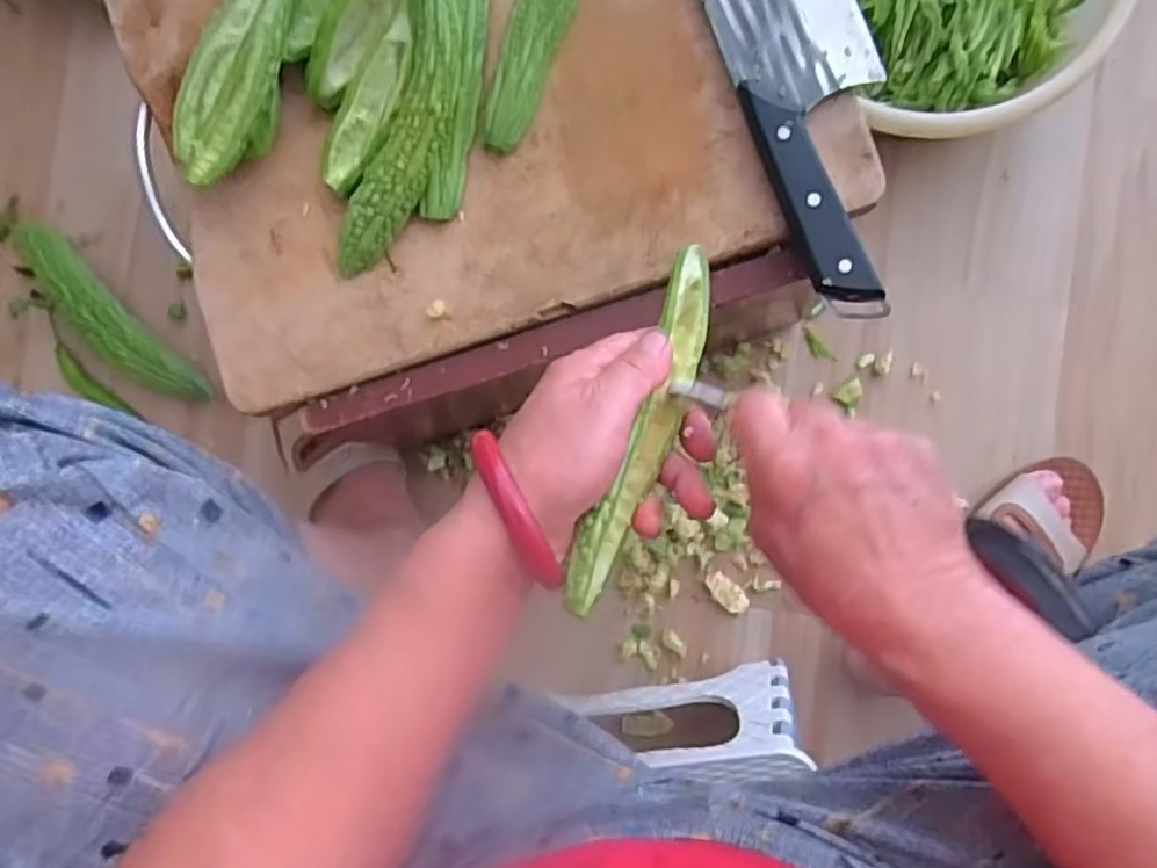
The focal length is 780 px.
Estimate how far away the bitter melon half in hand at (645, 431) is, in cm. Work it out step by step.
Opposite edges: (707, 260), (574, 615)
Real size ≈ 17.2 cm
Size in the image = √((707 − 574)² + (615 − 260)²) = 379 px
Depth = focal length × real size / size in the image = 780 × 17.2 / 379 = 35.4 cm
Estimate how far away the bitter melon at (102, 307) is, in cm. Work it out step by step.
Opposite edges: (17, 223), (196, 401)
Real size ≈ 22.1 cm
Size in the image = √((196 − 17)² + (401 − 223)²) = 252 px
Depth = focal length × real size / size in the image = 780 × 22.1 / 252 = 68.4 cm
